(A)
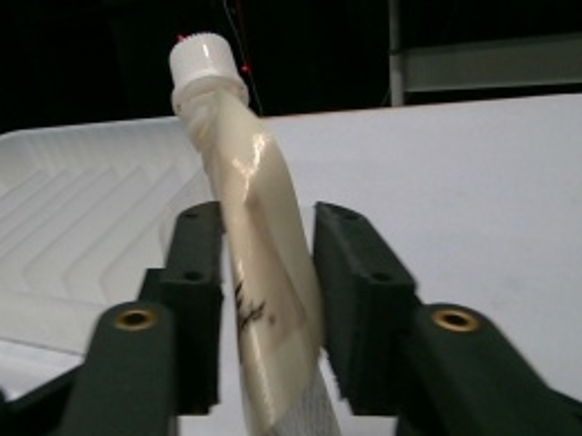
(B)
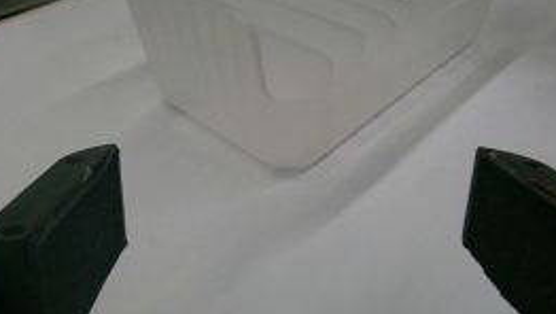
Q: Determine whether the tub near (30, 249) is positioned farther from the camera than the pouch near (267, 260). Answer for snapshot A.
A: yes
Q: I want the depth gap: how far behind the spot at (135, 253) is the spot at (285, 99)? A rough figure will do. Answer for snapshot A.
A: I'd say 71 inches.
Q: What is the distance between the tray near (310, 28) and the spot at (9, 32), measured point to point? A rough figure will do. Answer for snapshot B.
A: Roughly 12 inches.
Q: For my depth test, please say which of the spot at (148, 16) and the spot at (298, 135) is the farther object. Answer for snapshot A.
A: The spot at (148, 16) is deeper.
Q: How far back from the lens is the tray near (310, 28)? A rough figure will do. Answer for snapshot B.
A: I'd estimate 10 inches.
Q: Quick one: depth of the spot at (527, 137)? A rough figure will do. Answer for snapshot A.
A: Close to 16 inches.
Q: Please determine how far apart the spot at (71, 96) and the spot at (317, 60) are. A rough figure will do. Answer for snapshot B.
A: roughly 7 inches
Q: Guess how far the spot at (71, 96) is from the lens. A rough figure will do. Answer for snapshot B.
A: Depth: 12 inches.
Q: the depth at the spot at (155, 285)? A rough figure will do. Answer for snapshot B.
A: Close to 8 inches.
